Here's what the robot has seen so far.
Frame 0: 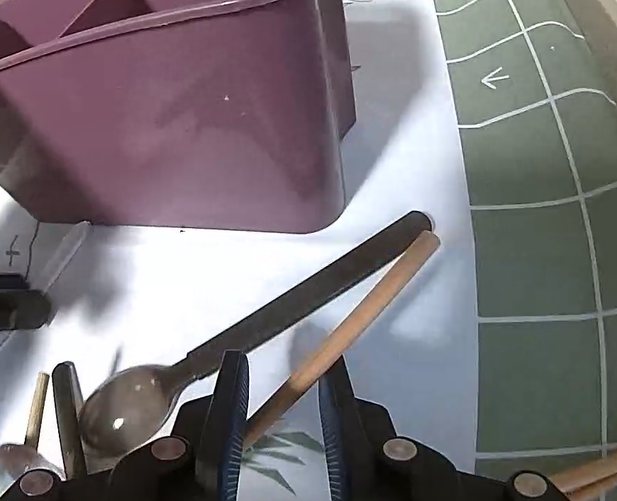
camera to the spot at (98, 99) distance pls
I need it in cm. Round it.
12 cm

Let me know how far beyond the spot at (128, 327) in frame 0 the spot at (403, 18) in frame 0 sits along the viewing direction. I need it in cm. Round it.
7 cm

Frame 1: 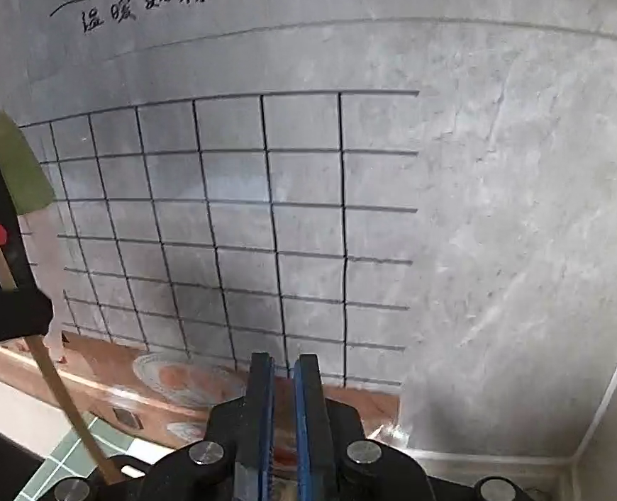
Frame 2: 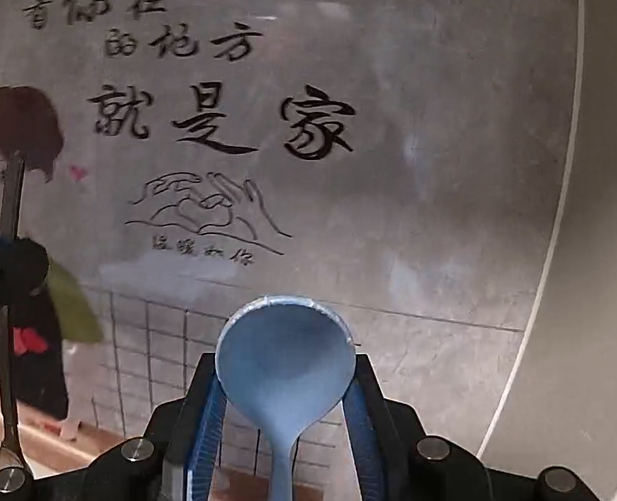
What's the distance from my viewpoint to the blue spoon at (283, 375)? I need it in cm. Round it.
11 cm

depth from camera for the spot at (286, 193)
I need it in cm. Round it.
34 cm

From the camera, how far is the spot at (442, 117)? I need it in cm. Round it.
31 cm

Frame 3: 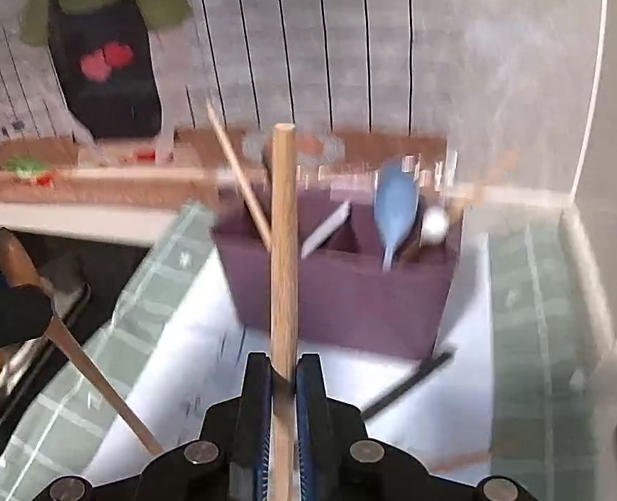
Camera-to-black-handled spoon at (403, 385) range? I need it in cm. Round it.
33 cm

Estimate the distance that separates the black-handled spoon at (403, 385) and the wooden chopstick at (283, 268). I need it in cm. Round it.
25 cm

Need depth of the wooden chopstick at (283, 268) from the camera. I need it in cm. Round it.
12 cm

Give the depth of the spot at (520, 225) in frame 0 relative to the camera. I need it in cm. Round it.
16 cm

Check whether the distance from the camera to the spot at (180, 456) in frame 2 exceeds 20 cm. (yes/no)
no

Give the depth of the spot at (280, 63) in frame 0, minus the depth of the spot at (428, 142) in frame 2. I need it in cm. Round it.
-21 cm

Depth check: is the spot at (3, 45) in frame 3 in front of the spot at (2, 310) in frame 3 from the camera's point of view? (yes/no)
no

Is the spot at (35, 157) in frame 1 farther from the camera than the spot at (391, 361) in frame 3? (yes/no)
no

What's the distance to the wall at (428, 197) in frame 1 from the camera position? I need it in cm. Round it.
22 cm

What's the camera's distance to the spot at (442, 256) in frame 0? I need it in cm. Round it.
16 cm

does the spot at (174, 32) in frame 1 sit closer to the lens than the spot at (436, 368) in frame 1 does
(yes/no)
yes

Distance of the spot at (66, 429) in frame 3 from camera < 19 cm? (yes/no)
no

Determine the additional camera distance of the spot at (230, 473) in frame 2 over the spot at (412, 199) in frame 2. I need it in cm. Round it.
11 cm

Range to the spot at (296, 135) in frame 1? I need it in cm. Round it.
22 cm

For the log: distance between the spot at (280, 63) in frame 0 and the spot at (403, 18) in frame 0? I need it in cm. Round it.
18 cm

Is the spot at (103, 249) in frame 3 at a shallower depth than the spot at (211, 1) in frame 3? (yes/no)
no

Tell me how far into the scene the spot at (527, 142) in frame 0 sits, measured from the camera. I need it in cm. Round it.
17 cm

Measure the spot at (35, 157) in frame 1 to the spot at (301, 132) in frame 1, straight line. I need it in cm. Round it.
21 cm

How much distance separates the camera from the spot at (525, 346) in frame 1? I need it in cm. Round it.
24 cm

